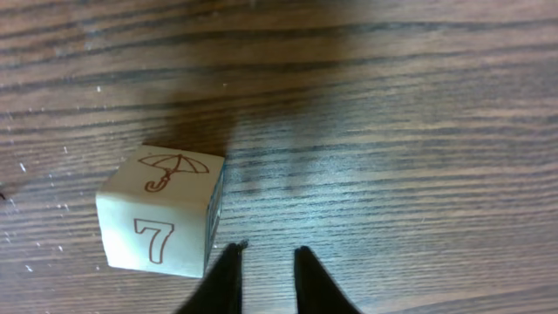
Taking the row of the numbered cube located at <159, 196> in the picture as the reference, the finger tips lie below it.
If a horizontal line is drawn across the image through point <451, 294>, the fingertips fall above it.
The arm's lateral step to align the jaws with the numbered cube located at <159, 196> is 33 millimetres left.
